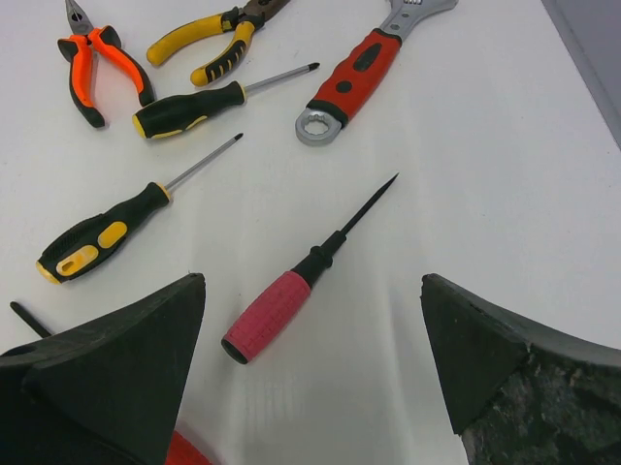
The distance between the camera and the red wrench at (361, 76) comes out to 301 millimeters.
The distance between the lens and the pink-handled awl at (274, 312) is 204 millimeters.
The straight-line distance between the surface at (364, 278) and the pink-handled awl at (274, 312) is 62 millimeters.
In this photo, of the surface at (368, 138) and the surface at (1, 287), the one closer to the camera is the surface at (1, 287).
